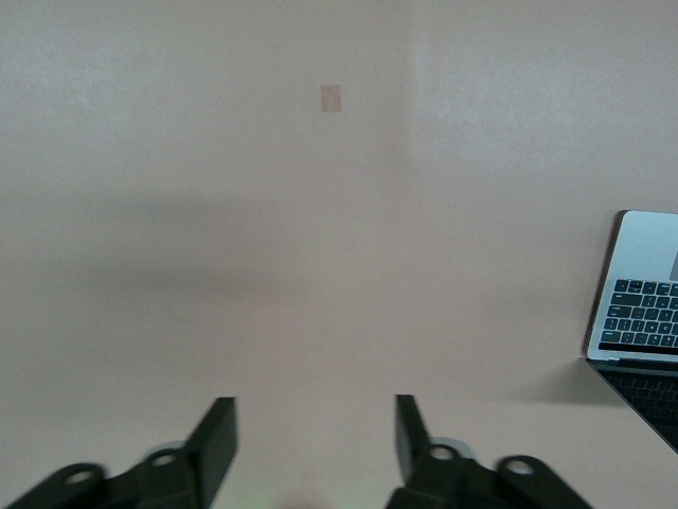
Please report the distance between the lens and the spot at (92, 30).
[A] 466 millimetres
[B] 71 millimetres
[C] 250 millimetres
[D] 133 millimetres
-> A
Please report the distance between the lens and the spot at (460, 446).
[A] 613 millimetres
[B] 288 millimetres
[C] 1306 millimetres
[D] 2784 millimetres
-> A
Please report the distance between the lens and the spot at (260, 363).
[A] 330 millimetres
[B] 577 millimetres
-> B
